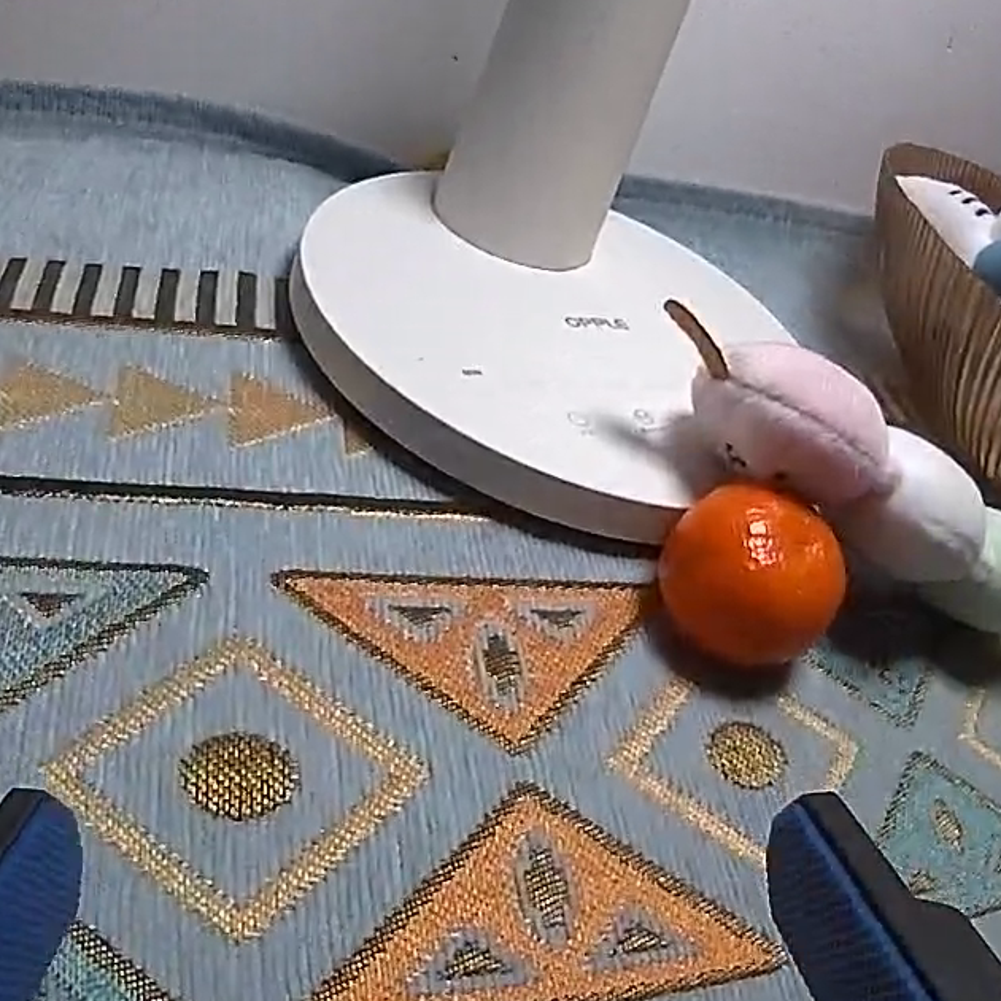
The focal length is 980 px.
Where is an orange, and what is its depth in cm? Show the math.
Position in the image: (752, 577)
Opposite edges: (699, 654), (801, 500)
Span in the image = √((801 - 699)² + (654 - 500)²) = 185 px
True span ≈ 3.8 cm
Distance from the camera = focal length · true span / span in the image = 980 · 3.8 / 185 = 20.1 cm
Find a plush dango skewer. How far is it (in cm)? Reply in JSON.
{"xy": [873, 474], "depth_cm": 19.1}
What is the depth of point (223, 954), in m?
0.131
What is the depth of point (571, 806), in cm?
16.7
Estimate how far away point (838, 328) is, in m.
0.350
